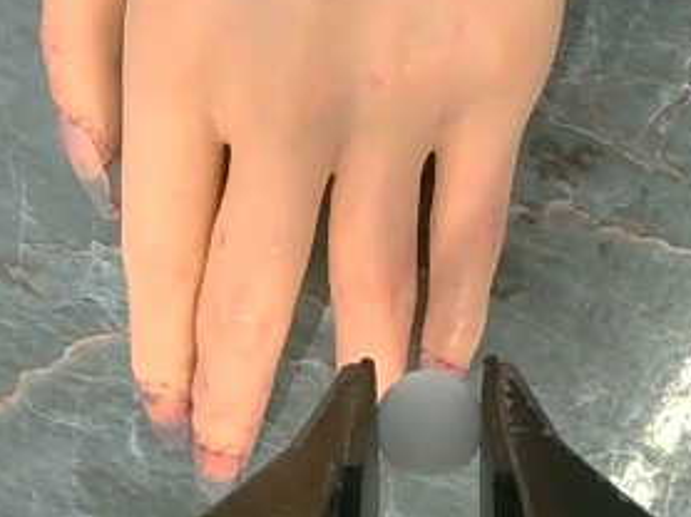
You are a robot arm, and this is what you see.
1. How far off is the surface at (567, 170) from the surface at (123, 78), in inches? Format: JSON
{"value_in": 3.2}
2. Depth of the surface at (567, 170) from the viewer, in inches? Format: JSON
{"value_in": 7.1}
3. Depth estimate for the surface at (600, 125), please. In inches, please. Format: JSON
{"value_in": 7.0}
